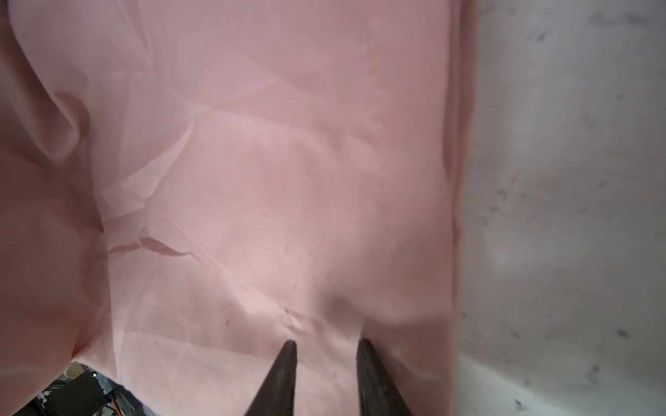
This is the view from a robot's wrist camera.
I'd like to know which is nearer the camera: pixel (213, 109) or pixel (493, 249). Pixel (493, 249).
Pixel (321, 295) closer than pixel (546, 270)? No.
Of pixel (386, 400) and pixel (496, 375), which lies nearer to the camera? Pixel (386, 400).
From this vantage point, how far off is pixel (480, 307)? 0.082 metres.
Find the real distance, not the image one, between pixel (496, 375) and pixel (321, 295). 0.071 metres.
